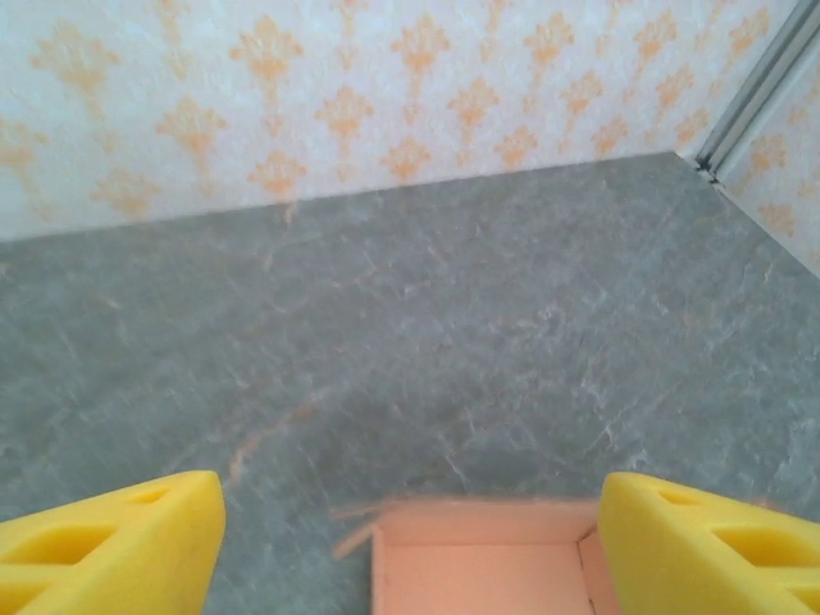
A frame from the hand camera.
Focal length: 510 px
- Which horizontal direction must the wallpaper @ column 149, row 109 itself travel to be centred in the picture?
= right
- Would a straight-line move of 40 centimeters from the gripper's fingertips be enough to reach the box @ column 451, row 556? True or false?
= true
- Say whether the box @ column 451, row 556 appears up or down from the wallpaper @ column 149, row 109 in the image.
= down
